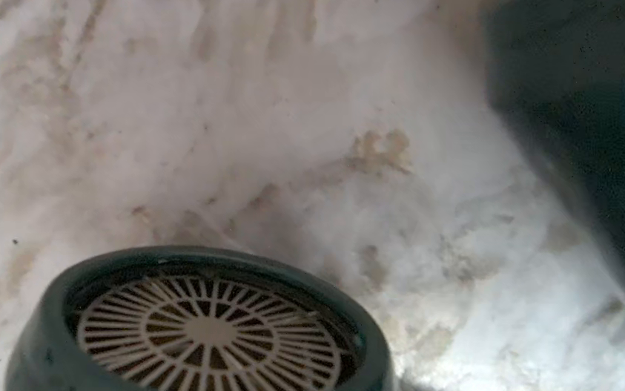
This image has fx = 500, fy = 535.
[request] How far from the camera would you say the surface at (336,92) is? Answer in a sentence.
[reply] Seen from the camera, the surface at (336,92) lies at a depth of 11.6 cm.
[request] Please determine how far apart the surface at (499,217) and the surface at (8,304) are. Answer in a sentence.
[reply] The estimated distance from the surface at (8,304) to the surface at (499,217) is 13.0 cm.
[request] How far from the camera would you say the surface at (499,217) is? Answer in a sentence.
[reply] The surface at (499,217) has a depth from the camera of 12.4 cm.
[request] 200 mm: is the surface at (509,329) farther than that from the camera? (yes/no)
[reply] No.
